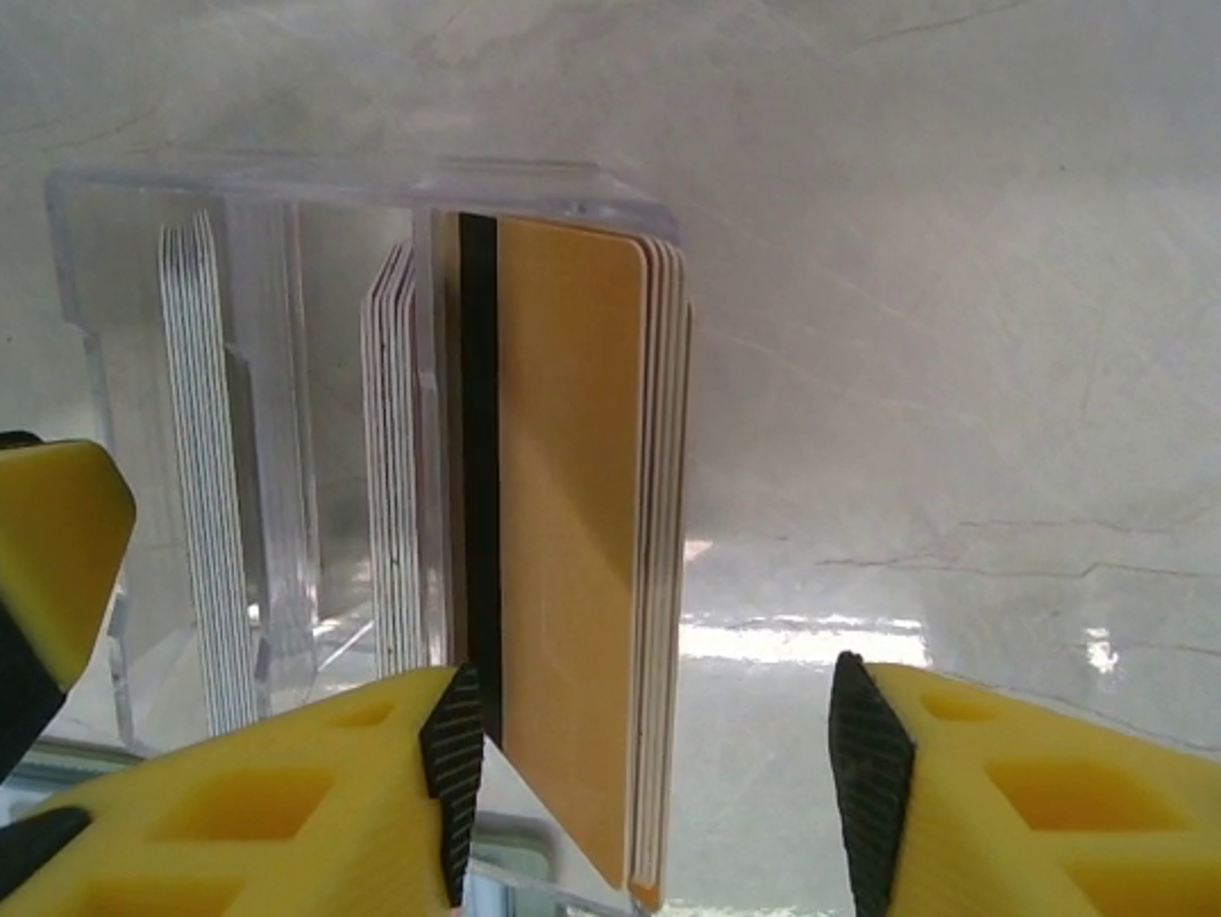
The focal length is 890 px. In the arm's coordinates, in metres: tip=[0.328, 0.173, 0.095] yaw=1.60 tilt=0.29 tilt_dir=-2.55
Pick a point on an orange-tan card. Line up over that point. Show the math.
Orange-tan card: at (573, 511)
Where the gripper would land: (719, 462)
Gap right in the image ≈ -0.017 m
Gap up in the image ≈ 0.008 m (as if seen from straight overhead; perspective puts the point's pixel below the landing spot)
Image right, in the arm's axes = (cos(yaw), sin(yaw)) = (cos(1.60), sin(1.60)) = (-0.029, 1.000)
Image up, in the arm's axes = (-sin(yaw), cos(yaw)) = (-1.000, -0.029)
Move = gap right · image right + gap up · image up = -0.017 · (-0.029, 1.000) + 0.008 · (-1.000, -0.029) = (-0.008, -0.017) m
Target = tip + move = (0.328, 0.173) + (-0.008, -0.017) = (0.320, 0.156) m
Distance to move = √((-0.008)² + (-0.017)²) = 0.019 m
Lined up to begin with (within 0.02 m)? 0.019 < 0.02, so yes
